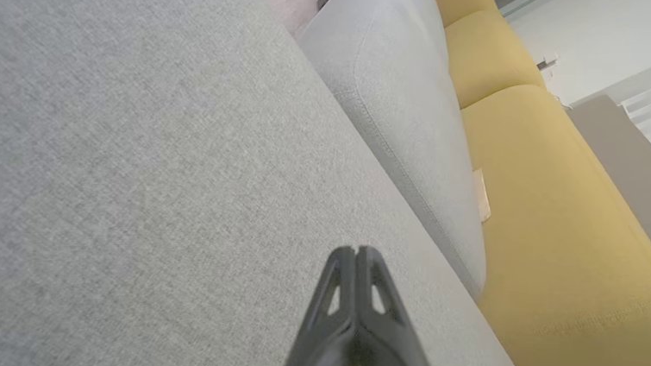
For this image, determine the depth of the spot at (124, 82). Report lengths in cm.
19.7
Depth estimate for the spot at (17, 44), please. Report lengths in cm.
16.3
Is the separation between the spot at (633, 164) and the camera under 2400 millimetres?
Yes
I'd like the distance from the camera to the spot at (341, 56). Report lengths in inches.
28.3
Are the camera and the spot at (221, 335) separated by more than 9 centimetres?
Yes
